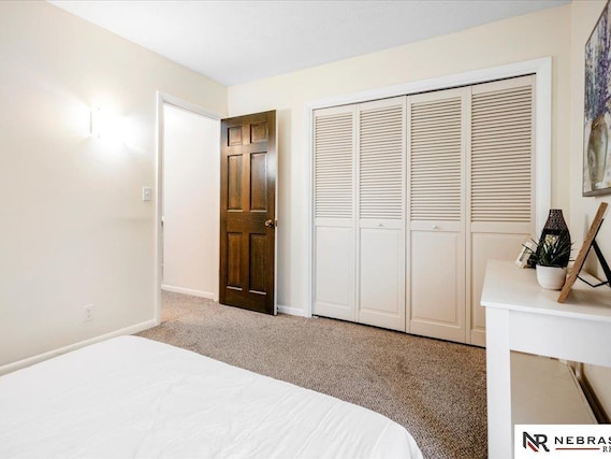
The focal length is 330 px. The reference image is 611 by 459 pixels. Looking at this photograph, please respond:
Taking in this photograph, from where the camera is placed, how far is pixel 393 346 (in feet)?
8.62

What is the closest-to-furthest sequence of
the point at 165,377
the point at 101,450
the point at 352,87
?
the point at 101,450
the point at 165,377
the point at 352,87

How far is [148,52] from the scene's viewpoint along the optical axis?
293cm

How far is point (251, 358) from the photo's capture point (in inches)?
93.2

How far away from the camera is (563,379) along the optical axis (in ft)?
6.11

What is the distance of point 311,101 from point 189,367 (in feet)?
9.31

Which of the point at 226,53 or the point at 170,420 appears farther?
the point at 226,53

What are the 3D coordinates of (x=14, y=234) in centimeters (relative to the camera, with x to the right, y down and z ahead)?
(-188, 3, 210)

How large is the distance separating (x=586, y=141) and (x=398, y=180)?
1340 mm

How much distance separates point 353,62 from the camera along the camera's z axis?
3.10 meters

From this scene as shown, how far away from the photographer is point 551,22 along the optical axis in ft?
7.71

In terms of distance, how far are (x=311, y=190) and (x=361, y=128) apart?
773mm

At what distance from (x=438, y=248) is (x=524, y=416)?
1510mm

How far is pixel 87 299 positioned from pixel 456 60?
3.49 m

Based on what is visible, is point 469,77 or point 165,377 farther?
point 469,77

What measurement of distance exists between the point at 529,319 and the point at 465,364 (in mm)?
1344

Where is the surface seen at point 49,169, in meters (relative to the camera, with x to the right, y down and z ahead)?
(-1.79, -0.42, 2.27)

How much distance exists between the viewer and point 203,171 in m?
4.09

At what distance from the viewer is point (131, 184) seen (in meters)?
2.82

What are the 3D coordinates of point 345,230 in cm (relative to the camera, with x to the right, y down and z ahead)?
(39, 1, 323)

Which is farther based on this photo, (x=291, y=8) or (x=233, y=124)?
(x=233, y=124)

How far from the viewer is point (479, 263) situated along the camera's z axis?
8.62 feet

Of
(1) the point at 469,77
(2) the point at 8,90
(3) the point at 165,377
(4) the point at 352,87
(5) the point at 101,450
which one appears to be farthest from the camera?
(4) the point at 352,87
